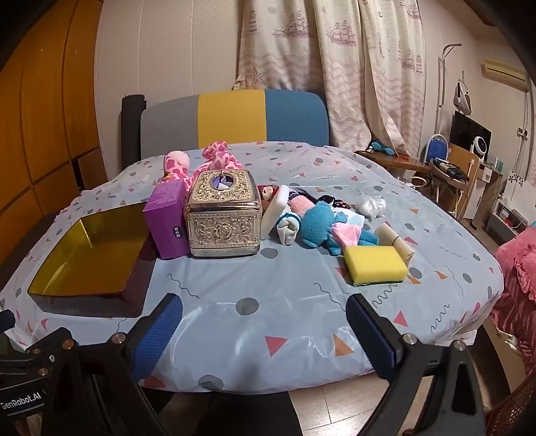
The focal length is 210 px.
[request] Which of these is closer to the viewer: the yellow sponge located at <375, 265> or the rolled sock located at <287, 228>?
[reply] yellow sponge
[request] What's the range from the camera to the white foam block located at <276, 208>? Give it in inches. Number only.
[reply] 13.5
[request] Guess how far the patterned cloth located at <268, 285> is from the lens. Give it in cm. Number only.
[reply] 29.6
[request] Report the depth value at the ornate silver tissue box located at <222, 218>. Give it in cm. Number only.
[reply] 30.3
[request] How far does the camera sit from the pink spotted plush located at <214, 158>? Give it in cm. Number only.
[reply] 43.3
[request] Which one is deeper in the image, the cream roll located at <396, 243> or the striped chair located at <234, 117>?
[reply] striped chair
